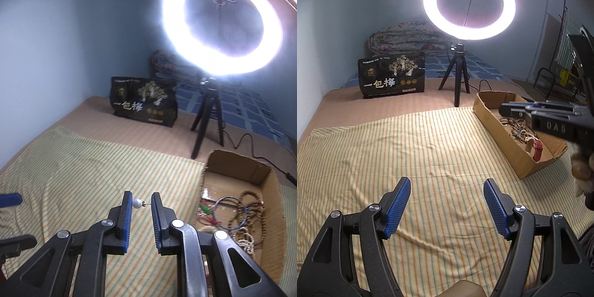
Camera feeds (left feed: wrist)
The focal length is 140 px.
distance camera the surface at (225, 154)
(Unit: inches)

It's 10.7in away.

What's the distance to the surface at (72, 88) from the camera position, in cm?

55.0cm.

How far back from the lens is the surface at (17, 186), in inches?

Depth: 10.5in.

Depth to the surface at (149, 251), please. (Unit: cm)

Looks like 18.6cm.

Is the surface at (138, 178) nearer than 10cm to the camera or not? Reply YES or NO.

NO

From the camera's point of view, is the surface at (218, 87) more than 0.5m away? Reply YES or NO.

NO

